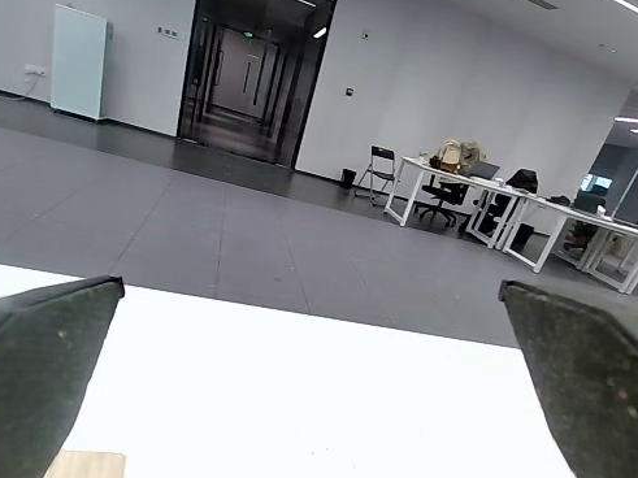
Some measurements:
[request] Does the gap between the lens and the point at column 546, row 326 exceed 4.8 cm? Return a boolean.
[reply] True
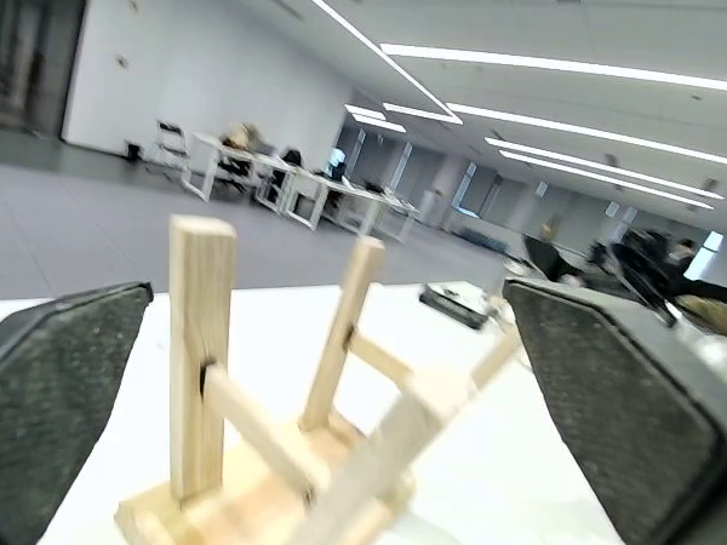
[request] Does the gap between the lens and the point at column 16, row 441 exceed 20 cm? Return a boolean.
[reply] False
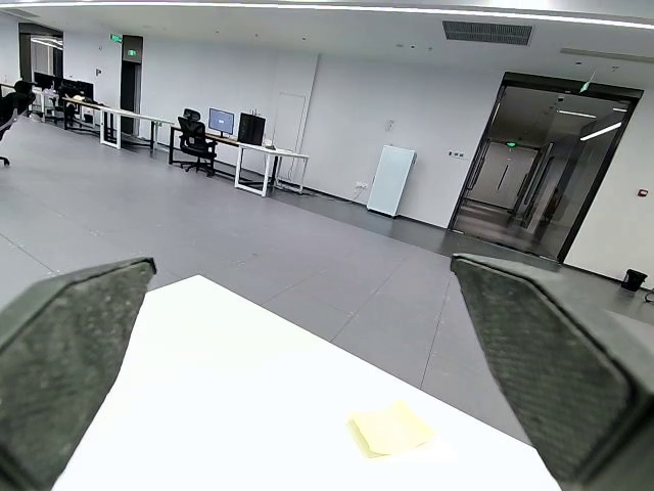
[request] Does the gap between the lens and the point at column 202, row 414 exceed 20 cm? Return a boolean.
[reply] True
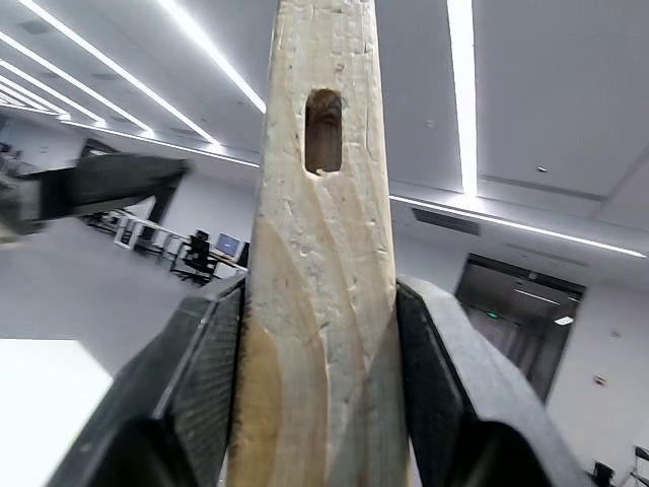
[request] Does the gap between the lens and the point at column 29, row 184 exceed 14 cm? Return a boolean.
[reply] True
